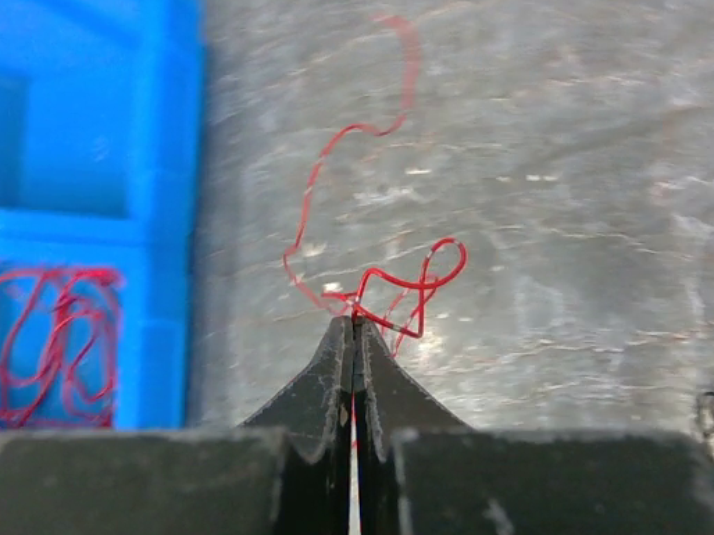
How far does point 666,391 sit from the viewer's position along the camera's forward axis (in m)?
0.219

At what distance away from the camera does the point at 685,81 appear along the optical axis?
0.734 ft

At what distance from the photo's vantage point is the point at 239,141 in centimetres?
33.2

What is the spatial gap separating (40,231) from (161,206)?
0.061 metres

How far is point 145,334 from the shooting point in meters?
0.290

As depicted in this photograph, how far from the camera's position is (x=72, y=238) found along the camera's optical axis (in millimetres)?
268

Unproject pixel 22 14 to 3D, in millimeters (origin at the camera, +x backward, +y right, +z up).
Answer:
(-326, -202, 153)

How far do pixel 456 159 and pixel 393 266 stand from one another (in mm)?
62

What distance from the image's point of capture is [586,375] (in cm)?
23.3

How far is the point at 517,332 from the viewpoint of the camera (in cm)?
24.8

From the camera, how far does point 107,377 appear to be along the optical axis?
363mm

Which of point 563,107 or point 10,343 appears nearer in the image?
point 563,107

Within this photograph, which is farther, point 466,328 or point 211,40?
point 211,40

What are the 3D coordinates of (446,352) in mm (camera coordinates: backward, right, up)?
(-263, 43, -41)

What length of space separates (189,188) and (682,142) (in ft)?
0.822

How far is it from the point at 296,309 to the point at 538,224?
0.449 feet

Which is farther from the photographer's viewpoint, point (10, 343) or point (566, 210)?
point (10, 343)
